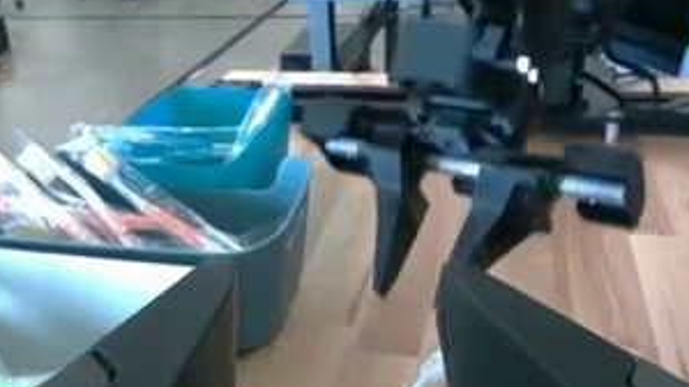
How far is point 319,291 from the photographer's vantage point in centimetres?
50.8

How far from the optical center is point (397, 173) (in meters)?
0.409

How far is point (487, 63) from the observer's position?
359 mm

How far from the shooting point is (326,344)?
454mm

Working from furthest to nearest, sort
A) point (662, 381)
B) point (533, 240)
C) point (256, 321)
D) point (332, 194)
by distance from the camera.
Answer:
point (332, 194)
point (533, 240)
point (256, 321)
point (662, 381)

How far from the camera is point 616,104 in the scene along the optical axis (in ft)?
2.464

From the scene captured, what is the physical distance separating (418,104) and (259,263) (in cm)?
12.4

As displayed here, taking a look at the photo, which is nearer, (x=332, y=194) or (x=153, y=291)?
(x=153, y=291)

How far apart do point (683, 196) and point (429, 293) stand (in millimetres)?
250

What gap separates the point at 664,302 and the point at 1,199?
42.0cm

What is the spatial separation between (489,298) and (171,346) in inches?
1.55

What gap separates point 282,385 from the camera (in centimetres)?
42.1

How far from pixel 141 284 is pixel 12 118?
10.928 feet

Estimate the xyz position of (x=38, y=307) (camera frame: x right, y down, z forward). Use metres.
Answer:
(-0.175, 0.065, 0.411)

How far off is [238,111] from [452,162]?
32.0cm

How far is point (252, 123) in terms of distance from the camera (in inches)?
25.34

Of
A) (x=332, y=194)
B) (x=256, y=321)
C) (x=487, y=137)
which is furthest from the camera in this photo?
(x=332, y=194)

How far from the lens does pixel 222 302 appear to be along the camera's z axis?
0.090 m

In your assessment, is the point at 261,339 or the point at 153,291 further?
the point at 261,339

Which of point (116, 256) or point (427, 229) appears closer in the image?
point (116, 256)

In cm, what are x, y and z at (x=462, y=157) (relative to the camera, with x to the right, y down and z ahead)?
(6.2, -1.9, 40.7)

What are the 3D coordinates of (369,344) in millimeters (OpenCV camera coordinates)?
(14, 90, 454)

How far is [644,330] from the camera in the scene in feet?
1.515
